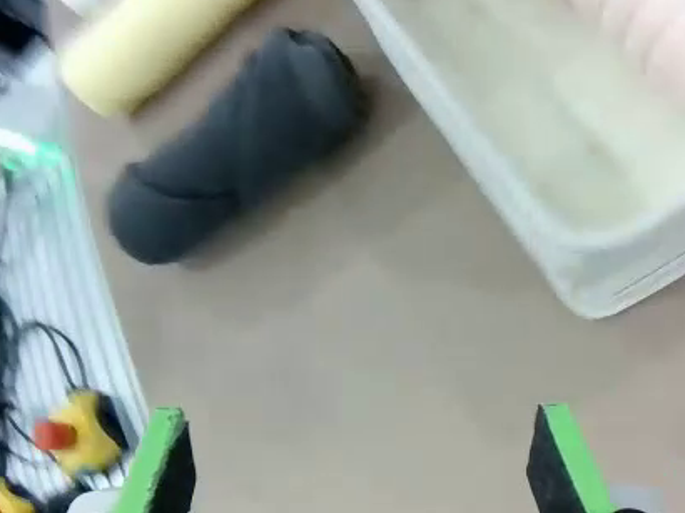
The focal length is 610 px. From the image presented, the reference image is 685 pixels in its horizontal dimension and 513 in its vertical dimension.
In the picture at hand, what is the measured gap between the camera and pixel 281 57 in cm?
36.5

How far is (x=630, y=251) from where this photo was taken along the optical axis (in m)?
0.219

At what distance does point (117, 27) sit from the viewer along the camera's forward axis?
467 millimetres

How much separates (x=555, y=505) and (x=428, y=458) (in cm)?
24.3

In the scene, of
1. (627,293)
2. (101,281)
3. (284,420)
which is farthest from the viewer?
(101,281)

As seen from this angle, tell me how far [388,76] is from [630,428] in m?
0.281

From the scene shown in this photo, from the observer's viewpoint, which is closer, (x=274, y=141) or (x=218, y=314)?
(x=274, y=141)

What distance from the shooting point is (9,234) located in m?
0.859

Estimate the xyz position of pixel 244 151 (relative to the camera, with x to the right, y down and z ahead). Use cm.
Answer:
(-6.3, -6.7, 38.2)

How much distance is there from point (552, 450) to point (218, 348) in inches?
13.62

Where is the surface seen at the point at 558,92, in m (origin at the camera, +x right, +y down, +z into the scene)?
(0.134, -0.103, 0.352)

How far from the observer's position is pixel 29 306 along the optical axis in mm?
800

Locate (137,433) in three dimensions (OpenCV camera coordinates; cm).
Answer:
(-23.8, 20.2, 65.3)

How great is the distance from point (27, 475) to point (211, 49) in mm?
638

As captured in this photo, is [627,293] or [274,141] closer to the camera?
[627,293]

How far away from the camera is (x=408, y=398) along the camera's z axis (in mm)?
360

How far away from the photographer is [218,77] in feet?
1.625

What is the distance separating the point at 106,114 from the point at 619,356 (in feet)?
1.502

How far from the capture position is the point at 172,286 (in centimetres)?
46.9

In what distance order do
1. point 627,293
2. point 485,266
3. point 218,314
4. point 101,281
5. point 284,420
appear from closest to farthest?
point 627,293
point 485,266
point 284,420
point 218,314
point 101,281

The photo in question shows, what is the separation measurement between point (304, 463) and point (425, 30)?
0.307 metres

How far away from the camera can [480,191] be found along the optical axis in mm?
366

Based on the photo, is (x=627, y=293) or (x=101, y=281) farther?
(x=101, y=281)
